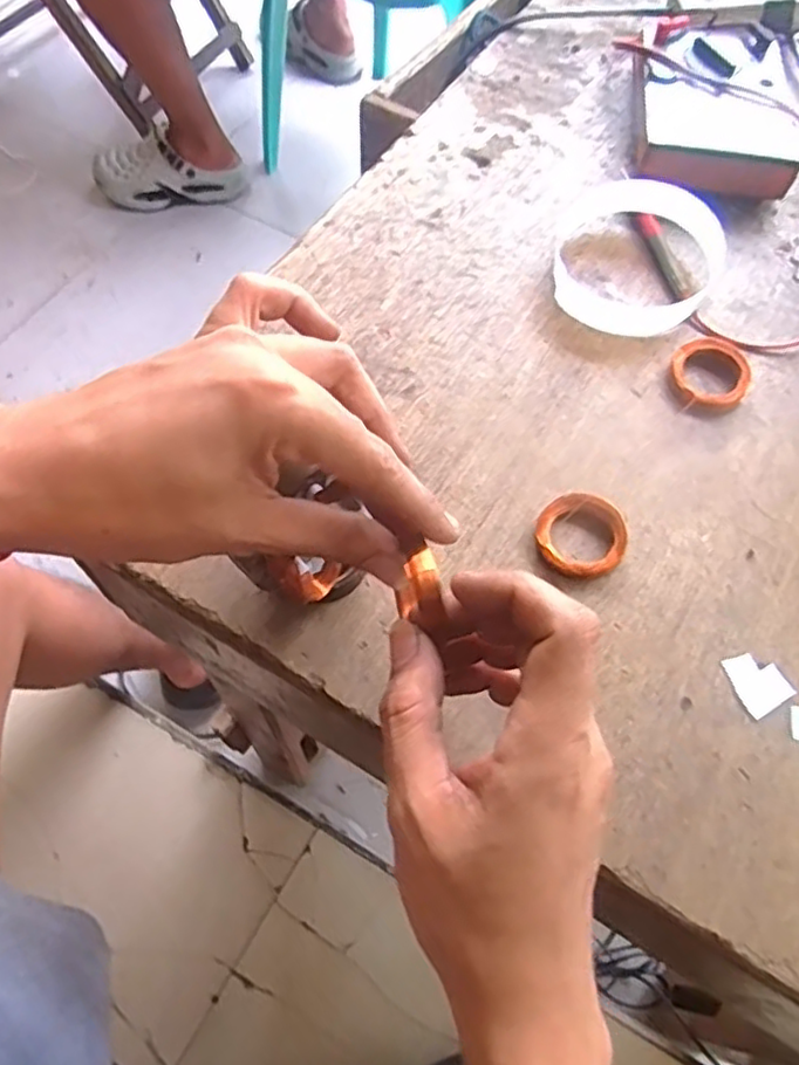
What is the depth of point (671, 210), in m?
0.42
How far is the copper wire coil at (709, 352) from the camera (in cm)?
41.3
